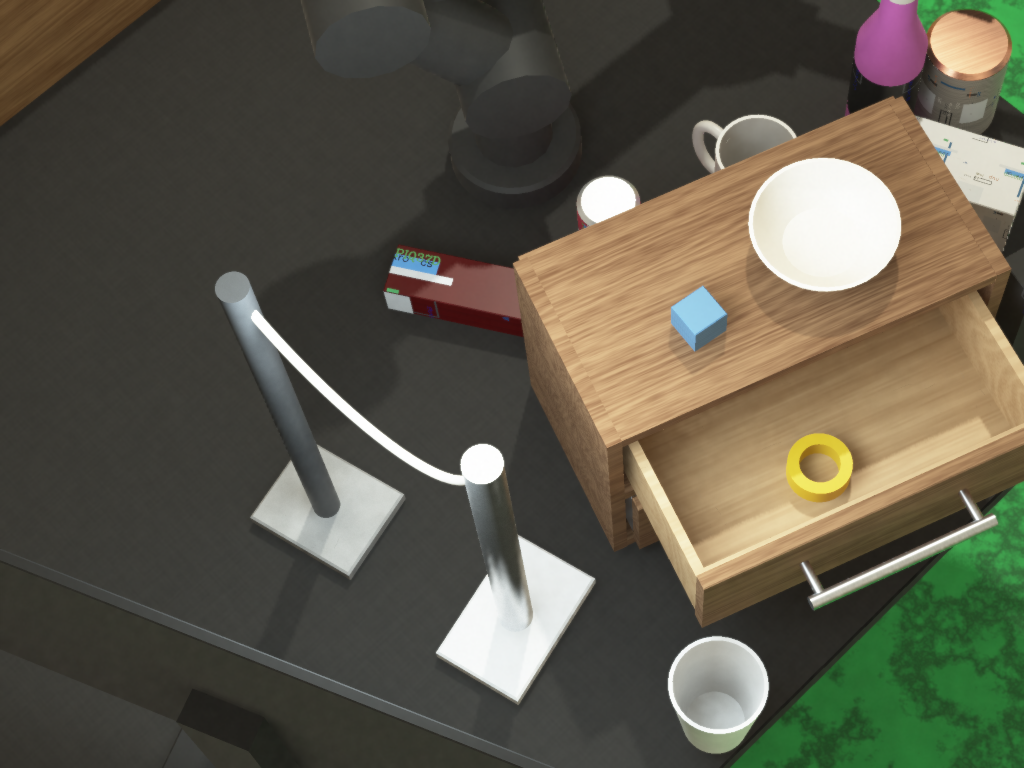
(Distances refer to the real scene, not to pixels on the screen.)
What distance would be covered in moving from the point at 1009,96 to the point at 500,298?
1.087 metres

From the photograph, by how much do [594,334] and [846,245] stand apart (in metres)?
0.204

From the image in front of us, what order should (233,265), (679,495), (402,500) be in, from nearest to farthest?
(679,495) → (402,500) → (233,265)

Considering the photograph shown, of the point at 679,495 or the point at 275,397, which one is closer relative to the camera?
the point at 275,397

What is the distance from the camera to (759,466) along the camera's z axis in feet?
5.187

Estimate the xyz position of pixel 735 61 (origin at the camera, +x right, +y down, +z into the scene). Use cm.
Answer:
(20.8, -30.1, 188.0)

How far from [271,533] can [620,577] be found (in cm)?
30.0

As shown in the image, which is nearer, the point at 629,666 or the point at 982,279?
the point at 982,279

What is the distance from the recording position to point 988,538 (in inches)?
92.08

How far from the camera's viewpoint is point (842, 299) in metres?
1.518

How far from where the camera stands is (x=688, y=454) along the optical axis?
5.214 feet

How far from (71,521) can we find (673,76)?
68.2cm

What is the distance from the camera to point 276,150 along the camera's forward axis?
1875 mm

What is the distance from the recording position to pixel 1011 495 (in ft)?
7.737

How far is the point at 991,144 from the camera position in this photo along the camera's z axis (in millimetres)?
1737

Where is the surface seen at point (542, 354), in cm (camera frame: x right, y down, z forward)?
(2.4, -2.3, 160.5)

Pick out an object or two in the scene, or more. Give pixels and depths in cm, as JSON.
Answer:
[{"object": "can", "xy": [964, 69], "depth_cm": 173.1}, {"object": "cup", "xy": [717, 692], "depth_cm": 163.1}]

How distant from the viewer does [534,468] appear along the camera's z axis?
172.7cm
